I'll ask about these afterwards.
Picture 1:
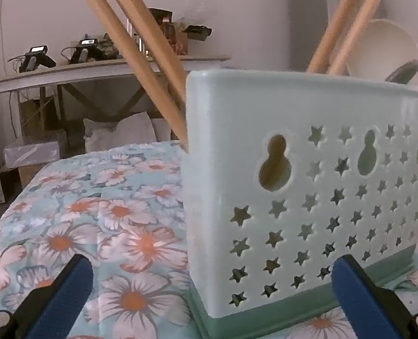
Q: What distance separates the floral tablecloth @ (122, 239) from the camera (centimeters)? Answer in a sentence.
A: The image puts the floral tablecloth @ (122, 239) at a depth of 22.9 centimeters.
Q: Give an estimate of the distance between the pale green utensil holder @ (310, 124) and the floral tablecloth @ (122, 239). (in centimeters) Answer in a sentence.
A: From the pale green utensil holder @ (310, 124) to the floral tablecloth @ (122, 239) it is 17.3 centimeters.
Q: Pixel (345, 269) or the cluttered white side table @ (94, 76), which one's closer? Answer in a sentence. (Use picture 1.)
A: Comparing the cluttered white side table @ (94, 76) and pixel (345, 269), the smaller distance from the camera belongs to pixel (345, 269).
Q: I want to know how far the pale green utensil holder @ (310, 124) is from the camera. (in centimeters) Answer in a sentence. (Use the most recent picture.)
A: The distance from the camera to the pale green utensil holder @ (310, 124) is 12.4 centimeters.
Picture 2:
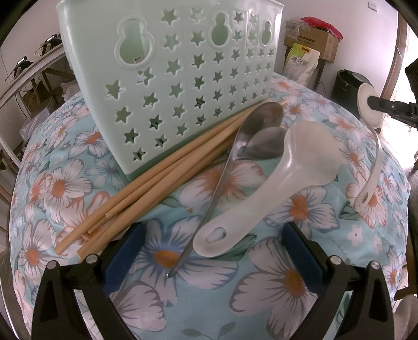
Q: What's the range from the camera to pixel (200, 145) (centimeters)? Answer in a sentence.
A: The camera is separated from pixel (200, 145) by 14.5 centimeters.
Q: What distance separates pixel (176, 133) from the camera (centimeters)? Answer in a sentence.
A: The depth of pixel (176, 133) is 13.3 centimeters.
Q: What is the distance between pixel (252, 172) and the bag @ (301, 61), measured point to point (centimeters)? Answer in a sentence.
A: The direct distance between pixel (252, 172) and the bag @ (301, 61) works out to 163.2 centimeters.
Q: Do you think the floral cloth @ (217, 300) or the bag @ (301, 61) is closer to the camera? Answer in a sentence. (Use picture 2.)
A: Checking the floral cloth @ (217, 300) against the bag @ (301, 61), the one with less depth is the floral cloth.
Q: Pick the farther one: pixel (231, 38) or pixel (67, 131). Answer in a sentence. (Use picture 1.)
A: Out of pixel (231, 38) and pixel (67, 131), the one further from the camera is pixel (231, 38).
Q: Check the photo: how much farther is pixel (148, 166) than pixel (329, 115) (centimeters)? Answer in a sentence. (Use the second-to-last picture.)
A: The additional distance from the camera to pixel (148, 166), beyond pixel (329, 115), is 30.1 centimeters.
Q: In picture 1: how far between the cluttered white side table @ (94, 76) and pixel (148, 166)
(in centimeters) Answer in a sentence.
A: Between the cluttered white side table @ (94, 76) and pixel (148, 166), the distance is 82.2 centimeters.
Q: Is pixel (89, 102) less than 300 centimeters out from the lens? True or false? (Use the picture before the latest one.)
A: True.
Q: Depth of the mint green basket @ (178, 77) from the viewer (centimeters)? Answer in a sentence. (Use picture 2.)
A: The image puts the mint green basket @ (178, 77) at a depth of 10.2 centimeters.
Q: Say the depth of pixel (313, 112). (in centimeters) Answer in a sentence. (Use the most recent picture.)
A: The distance from the camera to pixel (313, 112) is 21.2 centimeters.
